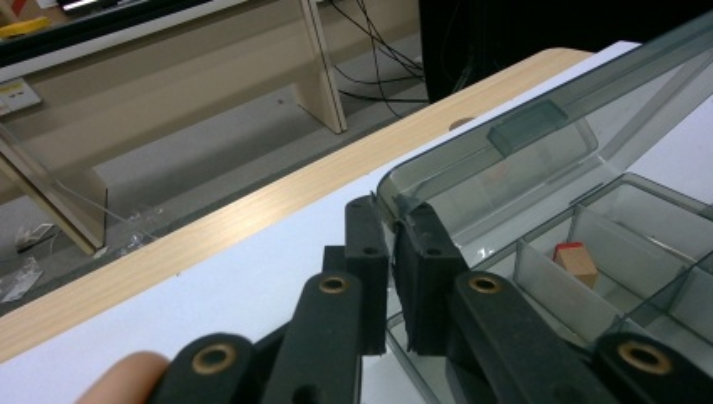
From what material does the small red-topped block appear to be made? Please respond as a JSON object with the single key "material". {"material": "wood"}
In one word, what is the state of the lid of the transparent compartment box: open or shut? Open
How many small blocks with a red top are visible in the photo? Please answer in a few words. Only one block
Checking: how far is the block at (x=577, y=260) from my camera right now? 20.2 cm from the camera.
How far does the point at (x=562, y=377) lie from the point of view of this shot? Roughly 4.9 cm.
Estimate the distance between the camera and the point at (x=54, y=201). The point at (x=54, y=201) sits about 136.3 cm away.
